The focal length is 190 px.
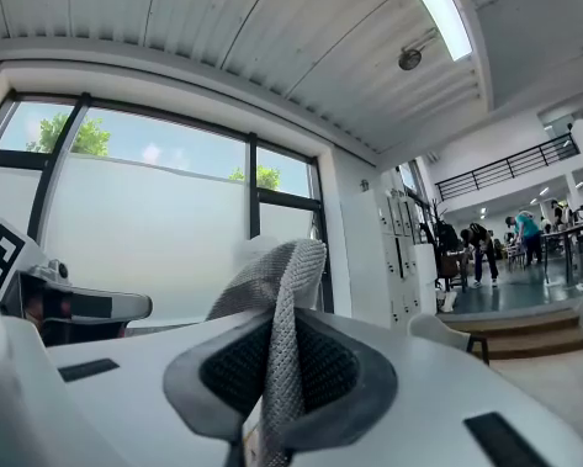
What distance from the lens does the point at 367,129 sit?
205.5 centimetres

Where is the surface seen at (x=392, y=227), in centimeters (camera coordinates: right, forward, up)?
(106.9, 182.5, 4.9)

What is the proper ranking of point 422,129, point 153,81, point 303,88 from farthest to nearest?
1. point 422,129
2. point 303,88
3. point 153,81

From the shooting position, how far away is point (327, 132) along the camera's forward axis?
1885 millimetres

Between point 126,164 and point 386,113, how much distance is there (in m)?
2.602

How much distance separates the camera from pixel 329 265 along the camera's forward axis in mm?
2137

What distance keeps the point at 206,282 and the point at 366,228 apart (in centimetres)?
152.8

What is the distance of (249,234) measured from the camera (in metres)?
1.592

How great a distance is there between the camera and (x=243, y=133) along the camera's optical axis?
5.320ft

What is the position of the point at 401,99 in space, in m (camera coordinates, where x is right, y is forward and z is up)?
(1.198, 1.517, 1.416)

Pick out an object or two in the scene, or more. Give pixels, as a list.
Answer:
- wide window (143, 207)
- grey cloth (275, 281)

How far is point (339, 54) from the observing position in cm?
107.0

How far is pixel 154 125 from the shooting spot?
3.749 ft

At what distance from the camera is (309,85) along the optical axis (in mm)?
1393

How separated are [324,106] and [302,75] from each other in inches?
18.36

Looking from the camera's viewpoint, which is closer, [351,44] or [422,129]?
[351,44]

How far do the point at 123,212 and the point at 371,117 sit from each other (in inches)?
101.45

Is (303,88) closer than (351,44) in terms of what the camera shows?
No
